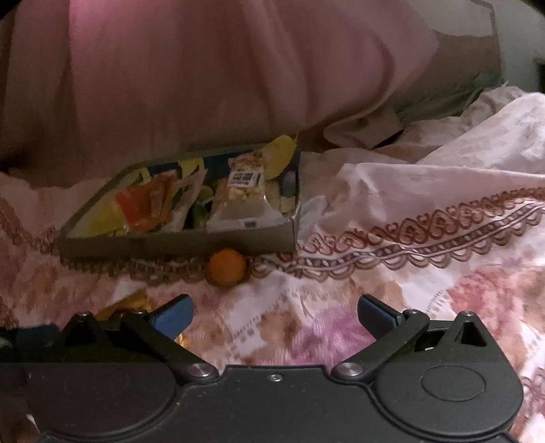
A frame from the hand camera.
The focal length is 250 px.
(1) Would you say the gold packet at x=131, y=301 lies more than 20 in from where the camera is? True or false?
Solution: false
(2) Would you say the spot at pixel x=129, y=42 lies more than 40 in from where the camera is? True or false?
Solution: false
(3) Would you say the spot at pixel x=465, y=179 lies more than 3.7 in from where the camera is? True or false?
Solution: true
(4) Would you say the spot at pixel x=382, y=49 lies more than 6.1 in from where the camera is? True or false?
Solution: true
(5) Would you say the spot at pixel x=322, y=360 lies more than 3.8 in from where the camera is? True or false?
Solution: true
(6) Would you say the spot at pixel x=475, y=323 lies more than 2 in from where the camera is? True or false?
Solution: true
